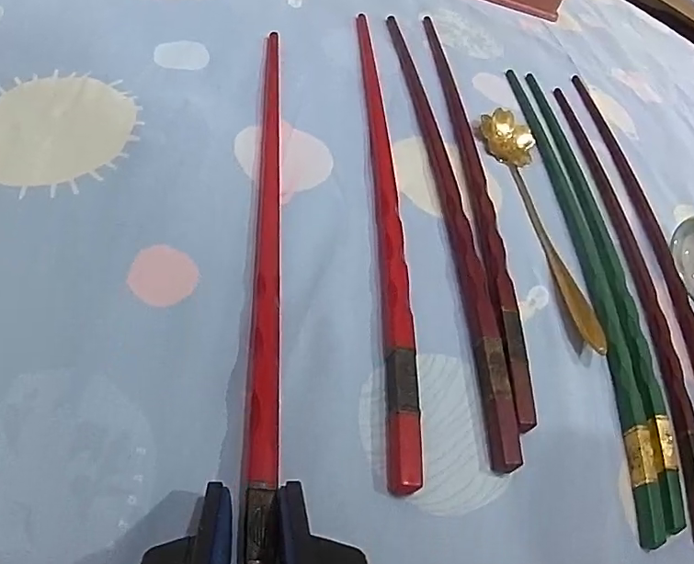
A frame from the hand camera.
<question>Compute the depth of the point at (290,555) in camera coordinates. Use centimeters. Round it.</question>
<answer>It's about 9 centimeters away.</answer>
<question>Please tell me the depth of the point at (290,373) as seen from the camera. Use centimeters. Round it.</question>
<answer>That's 14 centimeters.</answer>
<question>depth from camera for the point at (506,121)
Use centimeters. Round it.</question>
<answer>23 centimeters or so.</answer>
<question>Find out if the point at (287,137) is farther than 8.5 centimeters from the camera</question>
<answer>yes</answer>
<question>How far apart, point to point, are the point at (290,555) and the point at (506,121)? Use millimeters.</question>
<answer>roughly 205 millimeters</answer>
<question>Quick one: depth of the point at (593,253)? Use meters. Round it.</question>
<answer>Around 0.21 meters.</answer>
